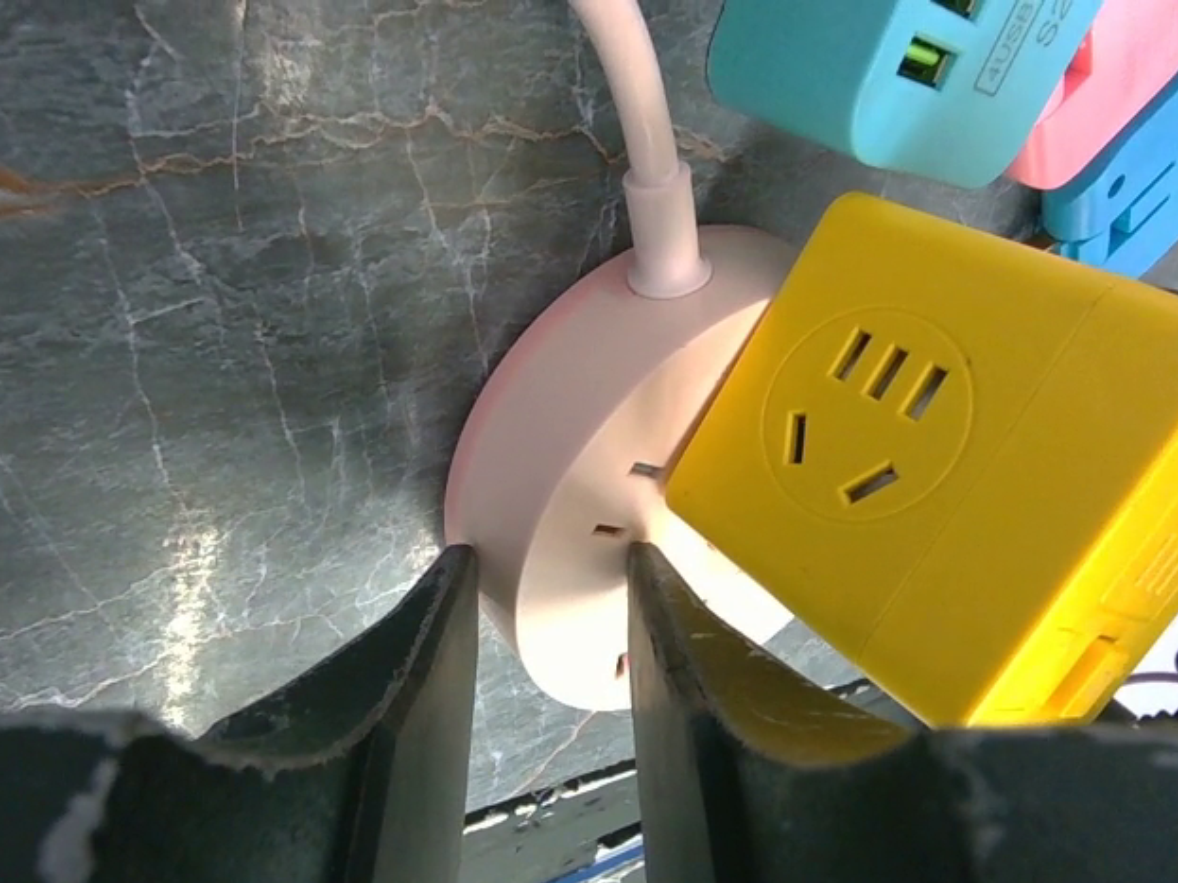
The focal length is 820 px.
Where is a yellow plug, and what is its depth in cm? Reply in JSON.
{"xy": [976, 454], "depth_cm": 10.1}
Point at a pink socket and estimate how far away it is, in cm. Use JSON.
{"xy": [560, 473], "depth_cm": 13.1}
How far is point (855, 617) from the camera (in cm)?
10.9
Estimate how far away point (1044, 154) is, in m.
0.17
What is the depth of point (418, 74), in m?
0.11
